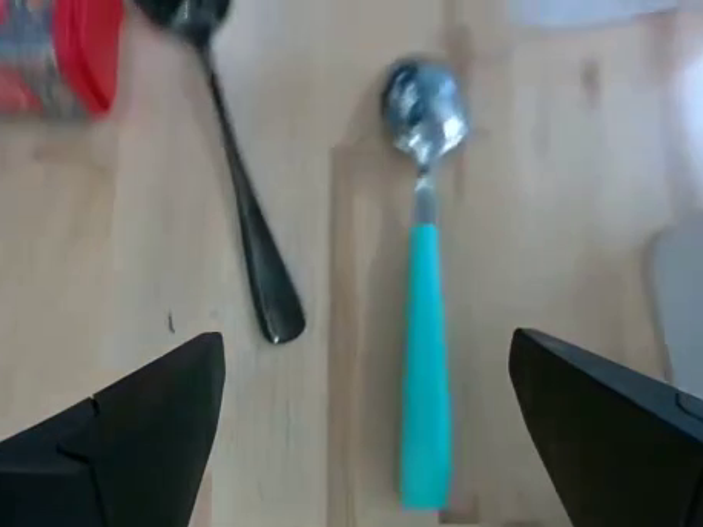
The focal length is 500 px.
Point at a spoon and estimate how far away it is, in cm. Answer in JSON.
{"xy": [424, 116], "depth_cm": 21.7}
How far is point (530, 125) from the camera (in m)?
0.232
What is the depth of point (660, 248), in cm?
22.0
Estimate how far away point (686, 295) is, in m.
0.201
